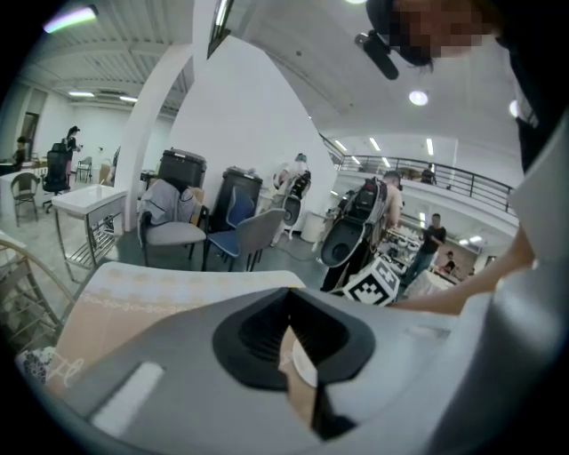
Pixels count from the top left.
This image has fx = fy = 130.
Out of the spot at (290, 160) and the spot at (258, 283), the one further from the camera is the spot at (290, 160).
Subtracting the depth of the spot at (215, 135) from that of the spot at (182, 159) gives -60cm.
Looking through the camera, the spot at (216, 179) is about 213cm away.
